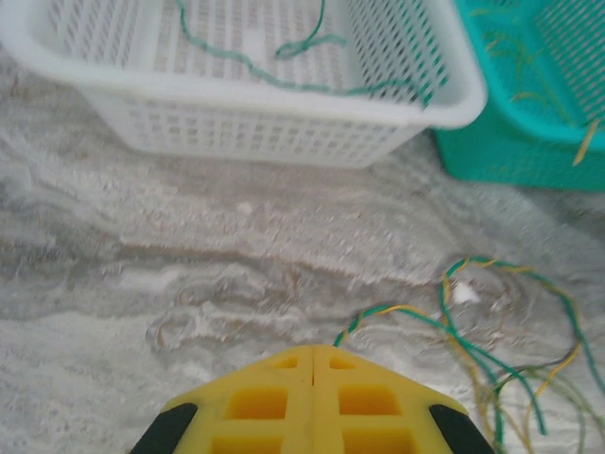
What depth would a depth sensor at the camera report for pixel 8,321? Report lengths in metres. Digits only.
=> 0.204
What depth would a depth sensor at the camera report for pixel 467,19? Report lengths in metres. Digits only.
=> 0.268
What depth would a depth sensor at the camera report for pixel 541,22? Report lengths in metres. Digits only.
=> 0.475
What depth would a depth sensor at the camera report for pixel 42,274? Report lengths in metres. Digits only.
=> 0.219
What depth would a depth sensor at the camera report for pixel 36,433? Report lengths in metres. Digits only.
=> 0.185
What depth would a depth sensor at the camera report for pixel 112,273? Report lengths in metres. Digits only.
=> 0.229
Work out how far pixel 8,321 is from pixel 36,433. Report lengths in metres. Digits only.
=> 0.063
